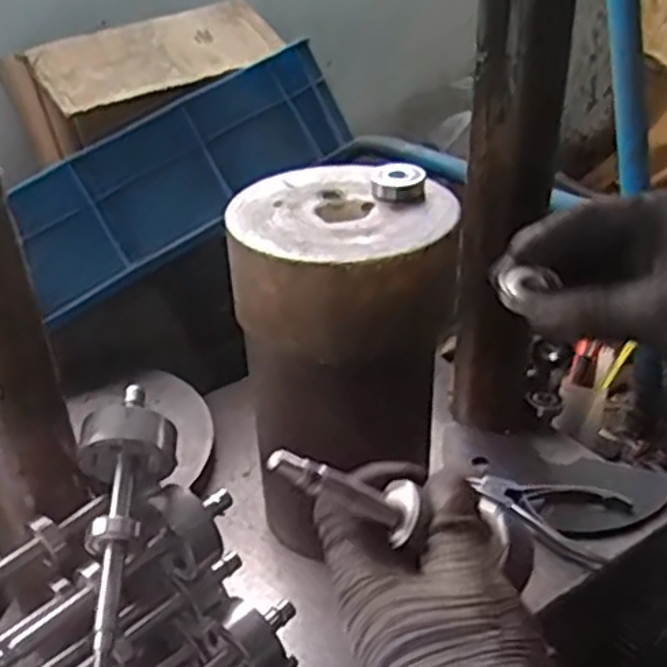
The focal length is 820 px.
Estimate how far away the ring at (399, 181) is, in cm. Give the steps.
Opposite edges: (371, 180), (427, 180)
True span ≈ 3.6 cm
Apparent span = 427 - 371 = 56 px
Distance = focal length * true span / apparent span = 820 * 3.6 / 56 = 52.7 cm
